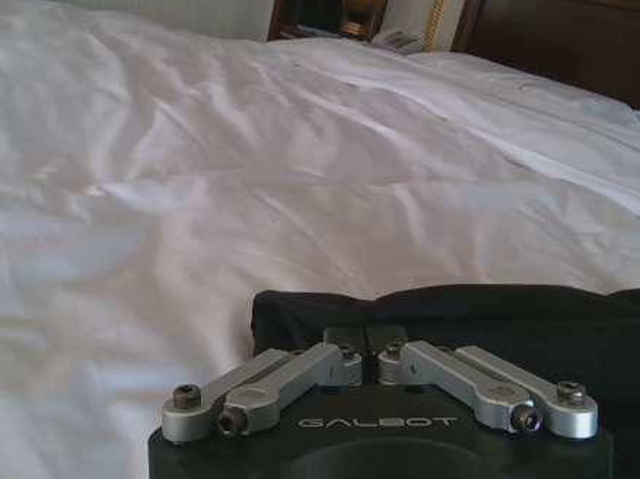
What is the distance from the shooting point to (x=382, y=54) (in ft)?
5.330

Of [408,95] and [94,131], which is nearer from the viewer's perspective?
[94,131]

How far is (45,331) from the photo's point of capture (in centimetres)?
31.1

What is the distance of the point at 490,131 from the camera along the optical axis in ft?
3.441

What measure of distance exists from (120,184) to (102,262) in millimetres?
123

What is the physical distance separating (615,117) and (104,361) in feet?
5.488

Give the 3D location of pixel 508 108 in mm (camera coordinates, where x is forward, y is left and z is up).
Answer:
(1125, -374, 262)

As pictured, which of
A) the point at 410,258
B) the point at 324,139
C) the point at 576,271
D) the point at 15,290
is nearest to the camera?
the point at 15,290

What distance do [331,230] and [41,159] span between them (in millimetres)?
280

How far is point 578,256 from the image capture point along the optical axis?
0.632 metres

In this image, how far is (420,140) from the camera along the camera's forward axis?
2.991ft

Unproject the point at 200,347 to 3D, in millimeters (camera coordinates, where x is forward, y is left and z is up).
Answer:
(325, 66, -60)

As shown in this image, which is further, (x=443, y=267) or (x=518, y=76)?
(x=518, y=76)

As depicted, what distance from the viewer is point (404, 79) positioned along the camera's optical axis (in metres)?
1.274

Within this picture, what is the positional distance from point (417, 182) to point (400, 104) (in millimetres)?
491

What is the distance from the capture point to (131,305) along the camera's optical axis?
13.85 inches

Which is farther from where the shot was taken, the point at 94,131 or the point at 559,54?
the point at 559,54

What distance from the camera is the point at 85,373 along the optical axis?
288 millimetres

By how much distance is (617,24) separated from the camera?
6.165 ft

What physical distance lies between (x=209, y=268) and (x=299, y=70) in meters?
1.089

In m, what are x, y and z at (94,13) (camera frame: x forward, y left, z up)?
(1.416, 0.568, 0.568)

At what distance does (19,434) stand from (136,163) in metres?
0.358

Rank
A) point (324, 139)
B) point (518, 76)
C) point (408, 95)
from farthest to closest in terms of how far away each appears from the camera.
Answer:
1. point (518, 76)
2. point (408, 95)
3. point (324, 139)
